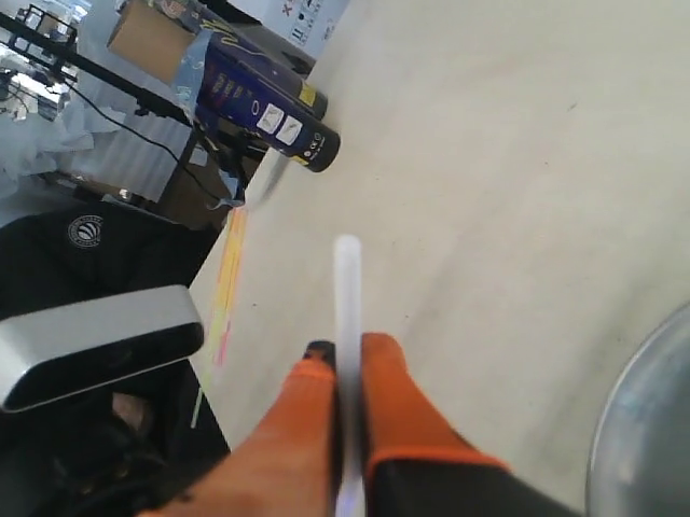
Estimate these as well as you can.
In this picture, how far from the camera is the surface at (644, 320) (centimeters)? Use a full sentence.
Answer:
The range from the camera to the surface at (644, 320) is 33.1 centimeters.
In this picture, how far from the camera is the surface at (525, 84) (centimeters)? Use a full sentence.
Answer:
The range from the camera to the surface at (525, 84) is 48.5 centimeters.
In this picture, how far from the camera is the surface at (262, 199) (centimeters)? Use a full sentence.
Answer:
The range from the camera to the surface at (262, 199) is 77.7 centimeters.
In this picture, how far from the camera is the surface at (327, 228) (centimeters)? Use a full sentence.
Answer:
The range from the camera to the surface at (327, 228) is 62.3 centimeters.
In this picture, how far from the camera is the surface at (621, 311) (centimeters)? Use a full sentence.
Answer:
The range from the camera to the surface at (621, 311) is 34.2 centimeters.
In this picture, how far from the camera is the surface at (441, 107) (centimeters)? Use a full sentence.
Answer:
The range from the camera to the surface at (441, 107) is 55.9 centimeters.
